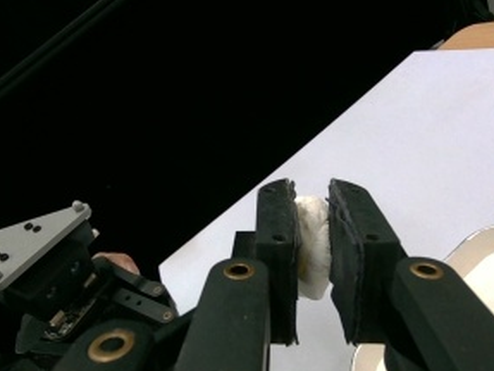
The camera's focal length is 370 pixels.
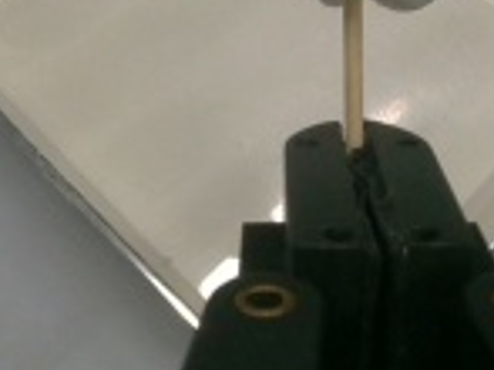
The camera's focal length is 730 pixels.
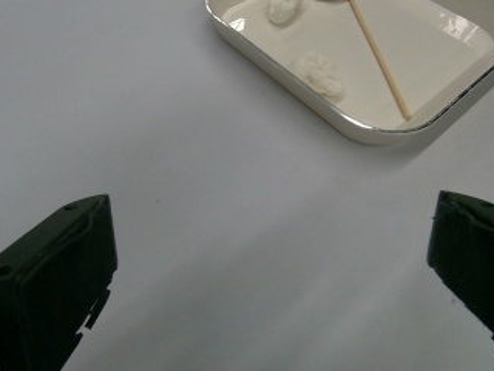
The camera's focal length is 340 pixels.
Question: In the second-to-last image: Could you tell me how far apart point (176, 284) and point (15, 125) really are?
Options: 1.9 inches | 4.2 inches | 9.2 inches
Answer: 1.9 inches

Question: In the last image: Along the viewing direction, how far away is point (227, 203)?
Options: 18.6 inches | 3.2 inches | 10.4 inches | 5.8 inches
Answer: 5.8 inches

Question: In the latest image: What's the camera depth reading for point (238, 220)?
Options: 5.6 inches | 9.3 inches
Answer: 5.6 inches

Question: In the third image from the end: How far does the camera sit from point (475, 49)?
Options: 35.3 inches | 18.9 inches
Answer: 18.9 inches

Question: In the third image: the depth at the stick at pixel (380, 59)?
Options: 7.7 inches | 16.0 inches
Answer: 7.7 inches

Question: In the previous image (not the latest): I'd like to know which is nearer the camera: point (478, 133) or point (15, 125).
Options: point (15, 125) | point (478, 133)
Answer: point (15, 125)

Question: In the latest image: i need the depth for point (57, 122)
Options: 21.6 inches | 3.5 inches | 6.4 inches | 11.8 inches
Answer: 6.4 inches

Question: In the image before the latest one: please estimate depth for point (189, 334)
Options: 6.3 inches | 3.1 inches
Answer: 6.3 inches

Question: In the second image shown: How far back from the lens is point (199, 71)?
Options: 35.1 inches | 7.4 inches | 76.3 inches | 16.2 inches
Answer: 7.4 inches

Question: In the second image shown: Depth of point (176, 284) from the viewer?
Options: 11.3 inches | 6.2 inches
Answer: 6.2 inches

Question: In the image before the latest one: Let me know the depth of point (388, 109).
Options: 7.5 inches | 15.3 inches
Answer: 7.5 inches

